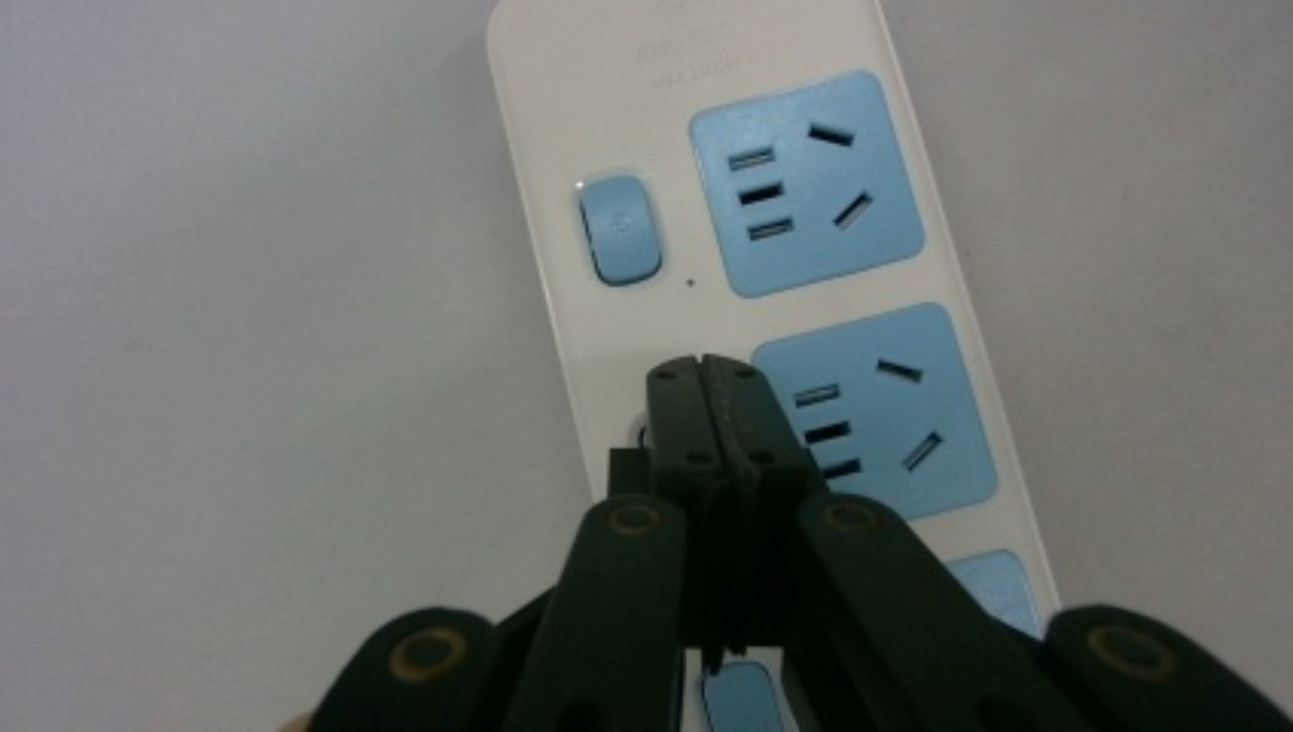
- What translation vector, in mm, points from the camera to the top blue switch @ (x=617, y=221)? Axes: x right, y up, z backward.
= (-5, 25, -116)
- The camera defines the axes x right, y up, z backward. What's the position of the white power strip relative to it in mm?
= (8, 28, -117)
